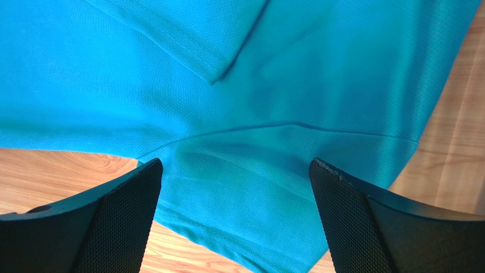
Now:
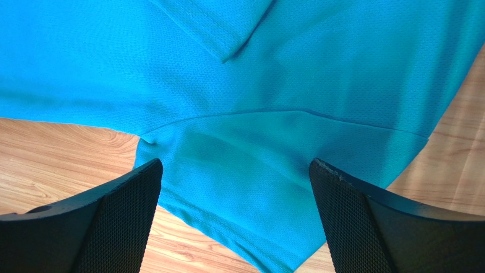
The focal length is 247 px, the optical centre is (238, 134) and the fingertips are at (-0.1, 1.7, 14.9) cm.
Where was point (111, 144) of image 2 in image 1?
[106, 171]
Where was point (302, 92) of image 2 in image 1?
[292, 106]
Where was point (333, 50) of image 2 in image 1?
[317, 65]
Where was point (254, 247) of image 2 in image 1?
[260, 258]
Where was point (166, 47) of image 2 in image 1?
[156, 71]
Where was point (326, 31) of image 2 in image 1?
[309, 47]
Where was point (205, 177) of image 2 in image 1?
[205, 194]
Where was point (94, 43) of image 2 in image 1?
[86, 72]
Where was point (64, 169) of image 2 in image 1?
[60, 196]
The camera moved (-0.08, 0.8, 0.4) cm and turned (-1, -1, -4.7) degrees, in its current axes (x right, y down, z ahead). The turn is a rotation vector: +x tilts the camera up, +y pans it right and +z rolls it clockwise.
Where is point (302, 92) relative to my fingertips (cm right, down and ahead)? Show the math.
Match in image 1: (292, 106)
Lens distortion: small
Corrected for the turn = (292, 106) rotated by (1, 1, 4.7) degrees = (299, 106)
Shift in y = 106 - 92 = 14 px
Pixels from centre = 106 - 134 = -28 px
Depth = (focal length * move down - pixels from centre * move ahead) / shift = (247 * 0.8 - (-28) * 0.4) / 14 = (197.6 - (-11.2)) / 14 = 208.8 / 14 = 14.9 cm
Right of the camera = (x - centre x) * depth / focal length = (302 - 238) * 14.9 / 247 = 3.9 cm
Down from the camera = (y - centre y) * depth / focal length = (92 - 134) * 14.9 / 247 = -2.5 cm
Offset = (right, down, depth) - fingertips = (3.9, -2.5, 14.9) - (-0.1, 1.7, 14.9) = (4.0, -4.2, 0.0) cm
Between the fingers? no
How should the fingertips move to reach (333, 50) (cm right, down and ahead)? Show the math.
Match in image 1: (317, 65)
Lens distortion: small
Corrected for the turn = (317, 65) rotated by (1, 1, 4.7) degrees = (328, 67)
Shift in y = 67 - 50 = 17 px
Pixels from centre = 67 - 134 = -67 px
Depth = (focal length * move down - pixels from centre * move ahead) / shift = (247 * 0.8 - (-67) * 0.4) / 17 = (197.6 - (-26.8)) / 17 = 224.4 / 17 = 13.2 cm
Right of the camera = (x - centre x) * depth / focal length = (333 - 238) * 13.2 / 247 = 5.1 cm
Down from the camera = (y - centre y) * depth / focal length = (50 - 134) * 13.2 / 247 = -4.5 cm
Offset = (right, down, depth) - fingertips = (5.1, -4.5, 13.2) - (-0.1, 1.7, 14.9) = (5.2, -6.2, -1.7) cm
Between the fingers? no
